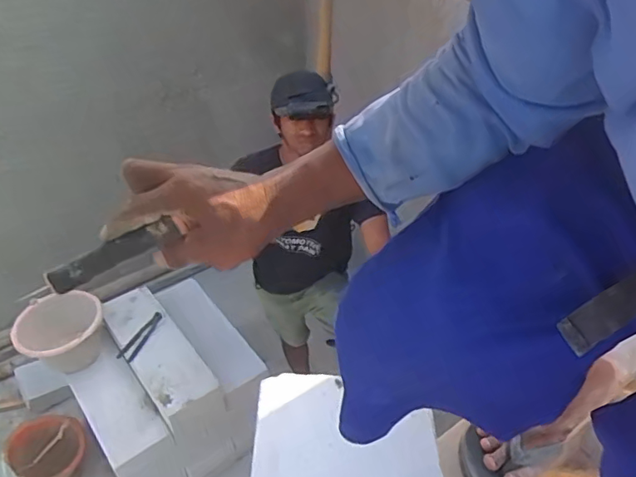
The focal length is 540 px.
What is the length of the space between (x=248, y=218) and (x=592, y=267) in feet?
0.808

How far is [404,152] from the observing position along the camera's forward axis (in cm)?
38.1

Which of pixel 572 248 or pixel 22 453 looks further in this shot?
pixel 22 453

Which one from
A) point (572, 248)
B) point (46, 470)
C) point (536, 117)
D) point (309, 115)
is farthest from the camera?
point (46, 470)

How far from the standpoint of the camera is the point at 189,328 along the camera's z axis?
1.702 m

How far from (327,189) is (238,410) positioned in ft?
5.024

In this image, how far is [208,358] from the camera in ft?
5.552

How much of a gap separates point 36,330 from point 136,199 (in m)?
1.387

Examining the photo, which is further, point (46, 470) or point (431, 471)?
point (46, 470)

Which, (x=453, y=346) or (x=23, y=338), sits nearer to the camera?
(x=453, y=346)

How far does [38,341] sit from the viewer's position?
1595mm

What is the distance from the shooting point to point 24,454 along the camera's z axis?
1.914 metres

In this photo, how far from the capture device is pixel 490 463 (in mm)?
632

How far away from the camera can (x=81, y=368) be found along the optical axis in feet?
5.575

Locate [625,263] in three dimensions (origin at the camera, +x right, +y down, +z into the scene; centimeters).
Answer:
(21.4, 1.8, 36.2)

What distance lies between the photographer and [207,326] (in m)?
1.739

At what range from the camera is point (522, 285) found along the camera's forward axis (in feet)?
1.237

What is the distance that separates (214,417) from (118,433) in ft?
0.944

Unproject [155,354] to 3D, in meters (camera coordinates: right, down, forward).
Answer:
(-0.493, 0.352, 1.676)

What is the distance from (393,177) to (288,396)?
309 millimetres

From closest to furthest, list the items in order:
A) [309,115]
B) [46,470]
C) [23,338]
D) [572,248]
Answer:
[572,248]
[309,115]
[23,338]
[46,470]

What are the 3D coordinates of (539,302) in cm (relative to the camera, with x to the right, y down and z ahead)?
(16.0, 4.6, 38.1)

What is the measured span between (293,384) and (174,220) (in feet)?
0.933
